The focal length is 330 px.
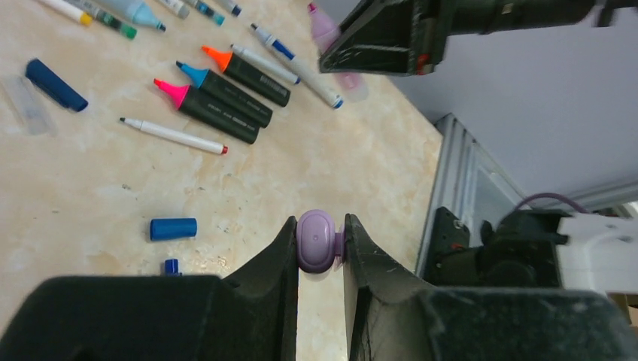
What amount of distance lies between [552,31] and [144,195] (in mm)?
550

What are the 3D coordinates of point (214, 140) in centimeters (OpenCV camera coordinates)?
(-10.1, -3.7, 30.0)

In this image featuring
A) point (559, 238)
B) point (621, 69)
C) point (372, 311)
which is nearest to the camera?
point (372, 311)

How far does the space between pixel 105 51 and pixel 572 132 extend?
0.661 m

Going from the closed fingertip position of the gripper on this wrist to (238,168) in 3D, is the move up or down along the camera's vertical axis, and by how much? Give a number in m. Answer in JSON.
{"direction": "up", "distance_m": 0.031}

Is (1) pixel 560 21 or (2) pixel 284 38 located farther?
(2) pixel 284 38

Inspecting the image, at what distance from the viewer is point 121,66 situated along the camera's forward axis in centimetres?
27.1

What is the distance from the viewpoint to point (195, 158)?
283 millimetres

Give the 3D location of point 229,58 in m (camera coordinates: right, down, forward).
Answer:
(-0.096, -0.123, 0.325)

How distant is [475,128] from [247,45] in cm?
44.5

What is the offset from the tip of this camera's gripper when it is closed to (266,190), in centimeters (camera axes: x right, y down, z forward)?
(-5.6, -1.0, 16.6)

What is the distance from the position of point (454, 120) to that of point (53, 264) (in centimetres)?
60.5

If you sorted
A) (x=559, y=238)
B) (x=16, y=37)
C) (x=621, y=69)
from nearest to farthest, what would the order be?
(x=16, y=37) → (x=559, y=238) → (x=621, y=69)

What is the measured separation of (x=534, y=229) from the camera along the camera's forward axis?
32.1cm

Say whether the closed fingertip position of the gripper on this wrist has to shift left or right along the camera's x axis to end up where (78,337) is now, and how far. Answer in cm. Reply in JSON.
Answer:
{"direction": "left", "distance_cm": 2.4}

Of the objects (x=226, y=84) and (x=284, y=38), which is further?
(x=284, y=38)

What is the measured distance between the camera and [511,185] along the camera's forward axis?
2.090 ft

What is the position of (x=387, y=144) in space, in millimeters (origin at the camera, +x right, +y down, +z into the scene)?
(90, -52, 460)

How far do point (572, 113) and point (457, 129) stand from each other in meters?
0.177

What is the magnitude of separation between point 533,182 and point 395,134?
1.156ft

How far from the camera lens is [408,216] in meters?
0.431

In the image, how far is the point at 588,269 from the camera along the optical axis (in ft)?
0.922

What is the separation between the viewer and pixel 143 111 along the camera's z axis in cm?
27.0

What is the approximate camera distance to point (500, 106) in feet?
1.834

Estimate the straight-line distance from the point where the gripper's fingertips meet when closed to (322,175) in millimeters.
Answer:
218

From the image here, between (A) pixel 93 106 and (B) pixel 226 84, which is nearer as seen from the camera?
(A) pixel 93 106

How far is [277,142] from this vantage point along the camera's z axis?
0.343 metres
